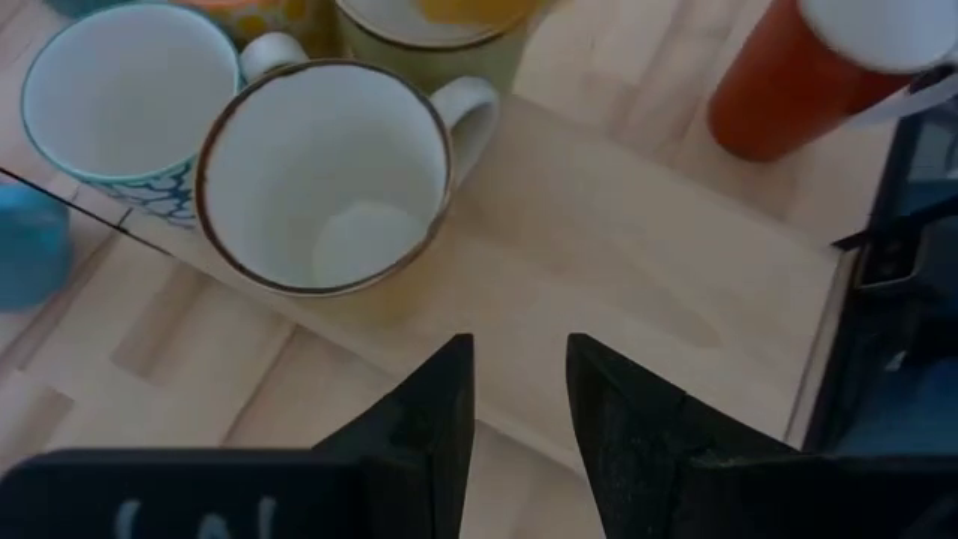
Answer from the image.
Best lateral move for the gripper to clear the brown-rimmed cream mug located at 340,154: right.
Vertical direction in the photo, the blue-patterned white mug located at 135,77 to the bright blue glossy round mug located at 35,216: down.
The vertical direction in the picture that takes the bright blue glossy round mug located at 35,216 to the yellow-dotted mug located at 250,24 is up.
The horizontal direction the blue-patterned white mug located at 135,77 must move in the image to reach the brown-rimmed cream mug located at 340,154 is right.
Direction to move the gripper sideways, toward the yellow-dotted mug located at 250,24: left.
